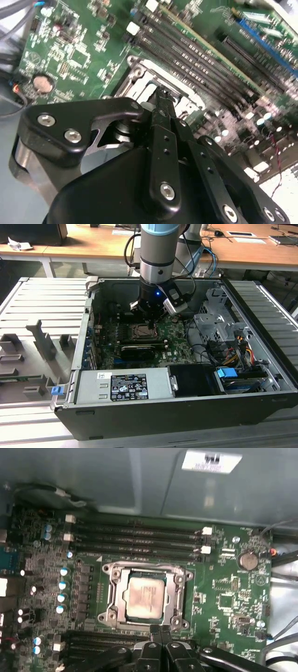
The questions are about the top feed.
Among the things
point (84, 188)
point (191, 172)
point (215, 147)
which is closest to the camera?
point (84, 188)

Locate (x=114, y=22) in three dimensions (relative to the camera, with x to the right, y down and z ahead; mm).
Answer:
(-31, -81, 169)

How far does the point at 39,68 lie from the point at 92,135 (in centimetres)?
14.8

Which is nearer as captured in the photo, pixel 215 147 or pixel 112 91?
pixel 215 147

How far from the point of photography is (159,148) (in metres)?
0.082

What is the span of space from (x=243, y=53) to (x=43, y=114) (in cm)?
17.1

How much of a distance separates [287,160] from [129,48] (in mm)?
218

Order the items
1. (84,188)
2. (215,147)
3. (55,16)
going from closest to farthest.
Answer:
(84,188), (215,147), (55,16)

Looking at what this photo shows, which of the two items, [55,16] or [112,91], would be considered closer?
[55,16]

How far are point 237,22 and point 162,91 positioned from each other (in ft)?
0.295

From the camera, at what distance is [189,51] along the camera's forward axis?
178 millimetres

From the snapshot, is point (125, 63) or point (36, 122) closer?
point (36, 122)

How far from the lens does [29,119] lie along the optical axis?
0.067m

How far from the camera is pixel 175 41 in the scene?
174 mm

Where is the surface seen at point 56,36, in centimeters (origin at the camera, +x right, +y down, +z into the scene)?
(-9.0, -7.2, 17.9)

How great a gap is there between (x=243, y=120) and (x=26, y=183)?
198 millimetres

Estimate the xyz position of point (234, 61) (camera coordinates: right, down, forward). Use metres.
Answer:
(0.087, -0.049, 0.184)

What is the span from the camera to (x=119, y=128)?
10.8 cm

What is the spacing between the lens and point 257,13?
11.2 cm

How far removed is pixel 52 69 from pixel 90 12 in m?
0.075

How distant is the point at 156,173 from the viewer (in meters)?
0.068

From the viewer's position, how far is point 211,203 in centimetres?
6.5

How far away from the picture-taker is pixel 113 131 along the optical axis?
108 mm
